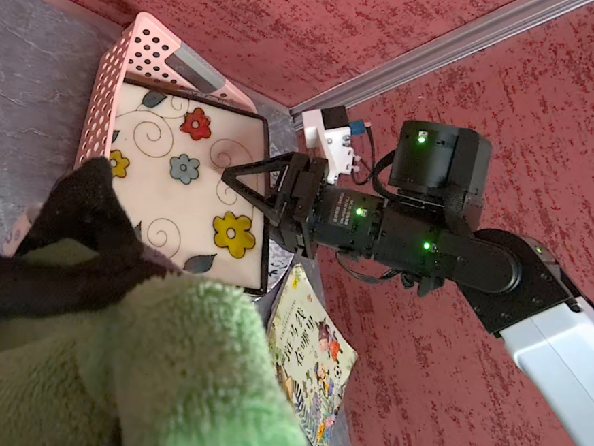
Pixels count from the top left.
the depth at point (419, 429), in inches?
Approximately 31.5 inches.
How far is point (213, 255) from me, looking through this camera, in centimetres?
Approximately 48.5 centimetres.
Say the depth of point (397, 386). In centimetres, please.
Approximately 81.9 centimetres.
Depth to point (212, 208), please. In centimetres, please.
Approximately 50.5 centimetres.
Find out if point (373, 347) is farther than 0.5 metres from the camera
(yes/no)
Yes.
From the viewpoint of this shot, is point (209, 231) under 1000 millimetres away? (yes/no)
Yes.
